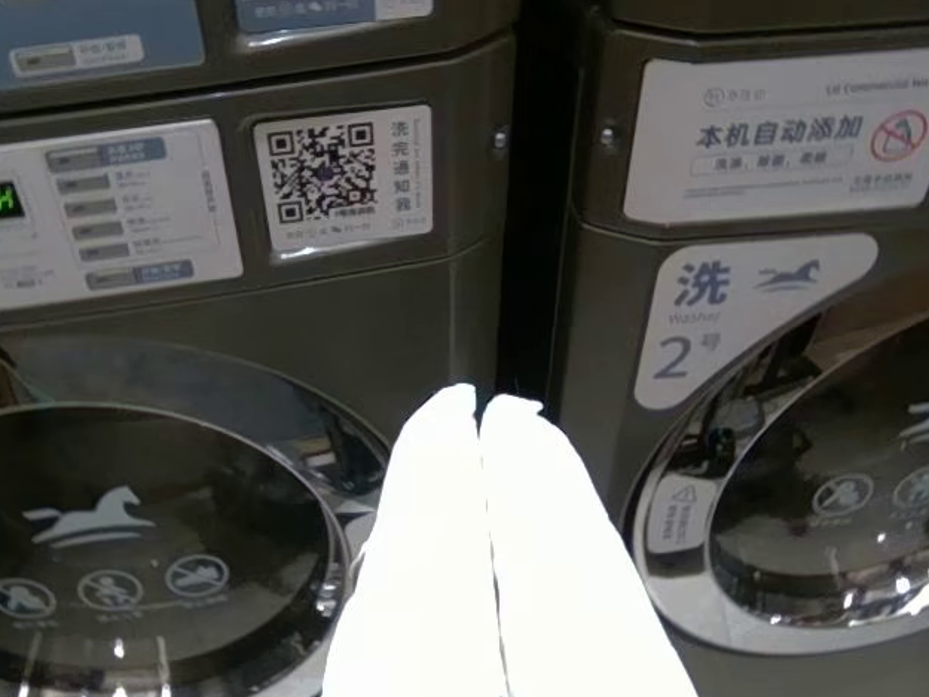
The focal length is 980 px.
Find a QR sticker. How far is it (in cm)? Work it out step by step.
Location: (351, 159)
Opposite edges: (265, 188), (431, 167)
Apparent span = √((431 − 265)² + (188 − 167)²) = 167 px
Physical span ≈ 9.9 cm
Depth = focal length × physical span ÷ apparent span = 980 × 9.9 ÷ 167 = 58.1 cm
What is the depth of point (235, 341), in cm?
65.0
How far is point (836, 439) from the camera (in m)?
0.827
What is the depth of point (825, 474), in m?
0.861
